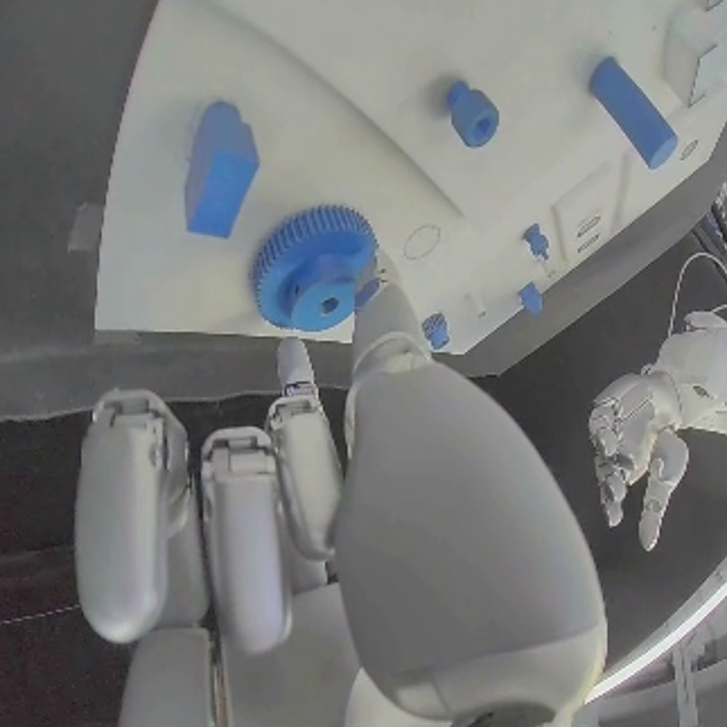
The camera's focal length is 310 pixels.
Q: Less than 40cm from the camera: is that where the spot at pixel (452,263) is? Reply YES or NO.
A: YES
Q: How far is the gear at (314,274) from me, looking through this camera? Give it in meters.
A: about 0.119m
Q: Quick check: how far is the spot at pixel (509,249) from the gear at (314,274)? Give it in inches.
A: about 6.5in
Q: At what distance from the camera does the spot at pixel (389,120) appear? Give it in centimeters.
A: about 8.5cm
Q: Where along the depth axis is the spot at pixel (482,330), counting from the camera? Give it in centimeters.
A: about 35.7cm
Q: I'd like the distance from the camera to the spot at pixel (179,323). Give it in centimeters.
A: about 13.0cm
